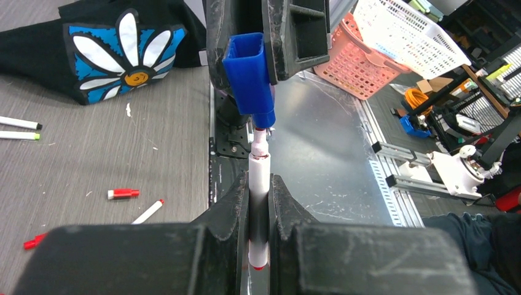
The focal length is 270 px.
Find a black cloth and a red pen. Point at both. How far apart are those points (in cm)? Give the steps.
Black cloth: pixel (40, 55), depth ≈ 38.2 cm
Red pen: pixel (118, 193), depth ≈ 38.0 cm
Gap in the image plane ≈ 23.1 cm
Depth gap = 38.2 - 38.0 = 0.2 cm
Distance = √(gap in the image plane² + depth gap²) = √(23.1² + 0.2²) = 23.1 cm
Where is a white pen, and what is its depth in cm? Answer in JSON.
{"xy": [31, 126], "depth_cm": 37.8}
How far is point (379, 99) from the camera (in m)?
3.120
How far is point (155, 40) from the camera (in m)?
0.432
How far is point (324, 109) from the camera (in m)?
0.793
